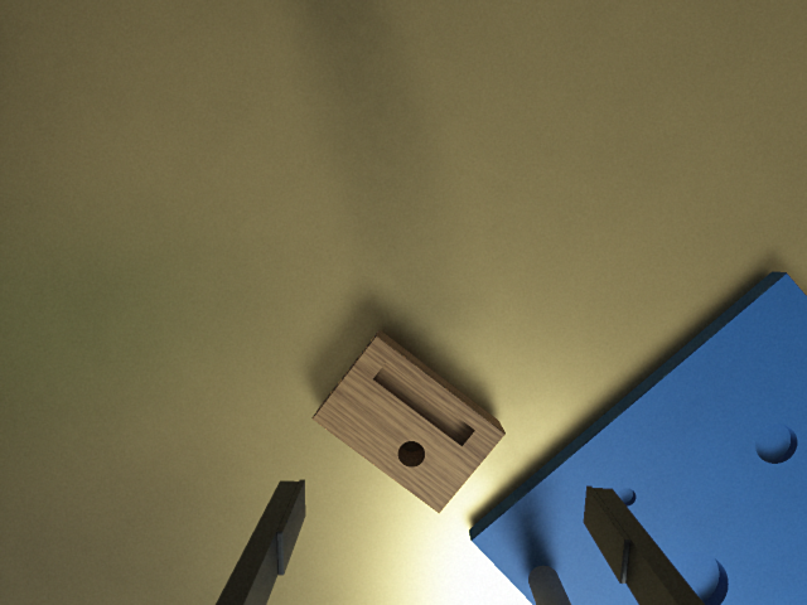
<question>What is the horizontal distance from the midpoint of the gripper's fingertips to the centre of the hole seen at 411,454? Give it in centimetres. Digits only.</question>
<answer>3.6</answer>
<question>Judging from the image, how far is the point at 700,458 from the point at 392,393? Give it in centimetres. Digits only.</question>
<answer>15.9</answer>
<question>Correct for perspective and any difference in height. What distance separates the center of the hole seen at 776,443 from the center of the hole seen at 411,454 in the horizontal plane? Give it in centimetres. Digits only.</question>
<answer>18.3</answer>
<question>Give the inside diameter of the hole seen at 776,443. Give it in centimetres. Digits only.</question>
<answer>2.1</answer>
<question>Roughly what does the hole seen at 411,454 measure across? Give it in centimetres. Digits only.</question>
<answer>1.3</answer>
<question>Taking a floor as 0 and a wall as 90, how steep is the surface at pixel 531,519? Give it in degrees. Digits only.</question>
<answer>0</answer>
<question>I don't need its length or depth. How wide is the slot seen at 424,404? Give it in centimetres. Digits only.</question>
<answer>1.1</answer>
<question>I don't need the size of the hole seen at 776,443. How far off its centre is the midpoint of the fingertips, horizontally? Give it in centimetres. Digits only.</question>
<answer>17.7</answer>
